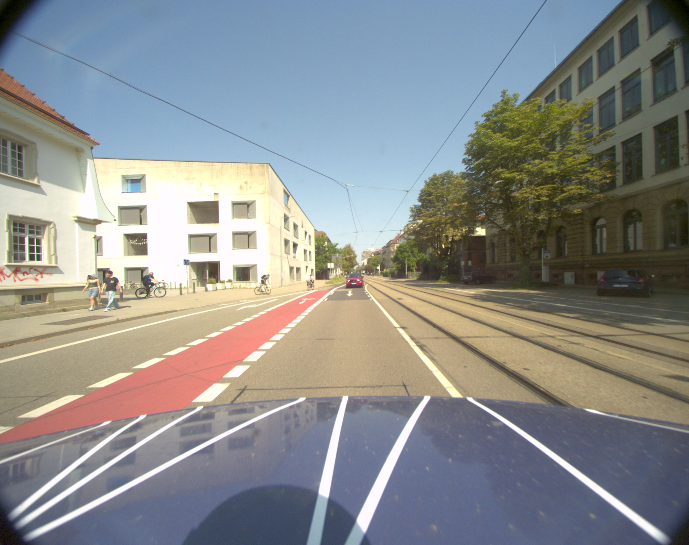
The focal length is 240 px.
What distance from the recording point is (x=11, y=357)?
5607 mm

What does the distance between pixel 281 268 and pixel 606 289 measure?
27.4 metres

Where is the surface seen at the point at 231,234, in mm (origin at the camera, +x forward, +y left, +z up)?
(26224, 12400, 4387)

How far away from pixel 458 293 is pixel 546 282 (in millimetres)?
9684

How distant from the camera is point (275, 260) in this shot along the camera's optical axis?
90.3ft

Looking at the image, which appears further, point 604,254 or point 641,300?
point 604,254

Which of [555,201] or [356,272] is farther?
[356,272]

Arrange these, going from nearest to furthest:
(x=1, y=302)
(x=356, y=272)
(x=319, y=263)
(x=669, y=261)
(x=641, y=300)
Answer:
(x=1, y=302) < (x=641, y=300) < (x=669, y=261) < (x=356, y=272) < (x=319, y=263)

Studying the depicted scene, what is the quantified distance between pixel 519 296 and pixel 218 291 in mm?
23310

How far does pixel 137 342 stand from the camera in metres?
6.50

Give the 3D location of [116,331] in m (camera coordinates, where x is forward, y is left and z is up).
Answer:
(8.03, 7.62, -1.87)

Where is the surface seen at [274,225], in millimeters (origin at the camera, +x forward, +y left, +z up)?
(27411, 8080, 5605)

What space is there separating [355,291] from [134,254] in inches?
1057

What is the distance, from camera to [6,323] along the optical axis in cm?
868

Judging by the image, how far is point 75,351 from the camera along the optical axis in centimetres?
587

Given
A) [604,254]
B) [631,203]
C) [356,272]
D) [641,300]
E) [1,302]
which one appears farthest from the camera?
[356,272]

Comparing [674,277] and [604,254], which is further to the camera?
[604,254]

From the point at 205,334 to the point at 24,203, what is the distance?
31.7 feet

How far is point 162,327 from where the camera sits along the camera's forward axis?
27.8 ft

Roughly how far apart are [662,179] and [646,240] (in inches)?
146

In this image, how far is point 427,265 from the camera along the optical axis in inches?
1788

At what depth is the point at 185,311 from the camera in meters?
12.1

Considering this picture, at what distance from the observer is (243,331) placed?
7.42 metres
